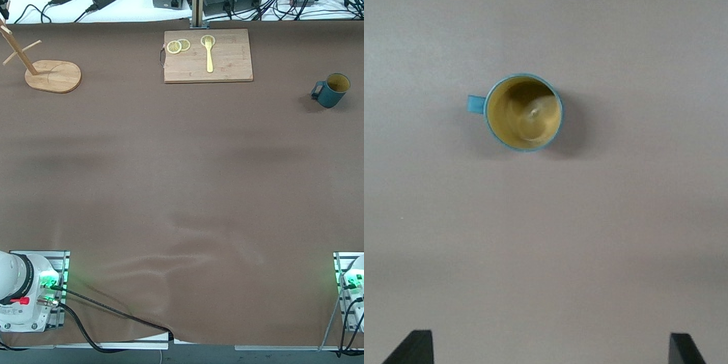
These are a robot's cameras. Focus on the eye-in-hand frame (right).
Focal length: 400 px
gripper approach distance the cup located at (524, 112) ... 368 mm.
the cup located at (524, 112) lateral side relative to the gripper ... Left.
